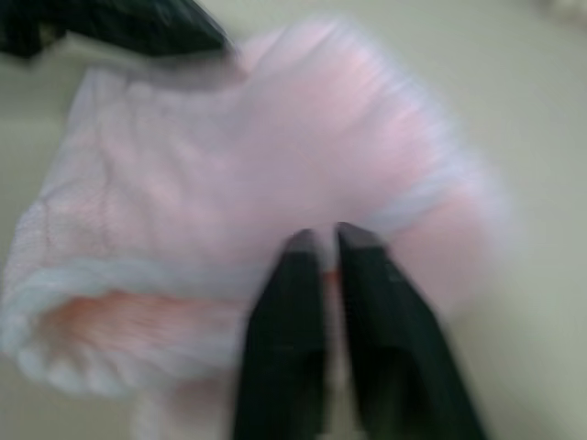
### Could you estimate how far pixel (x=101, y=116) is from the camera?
16.3 cm

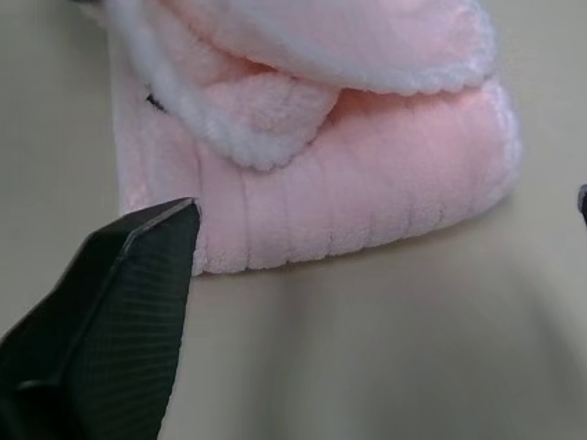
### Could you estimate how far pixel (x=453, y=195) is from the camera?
16.4 cm

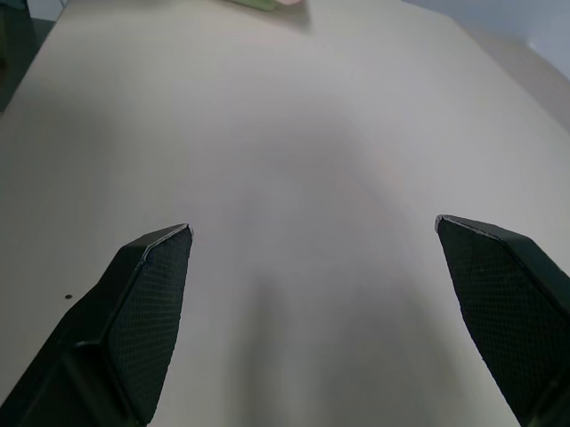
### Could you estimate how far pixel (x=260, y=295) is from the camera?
15.7 cm

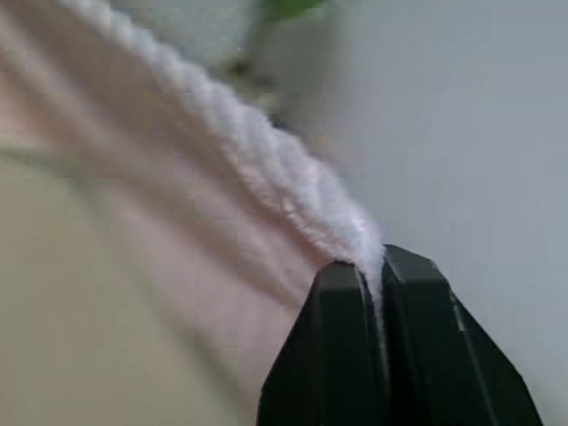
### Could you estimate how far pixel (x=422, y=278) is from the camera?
7.6 cm

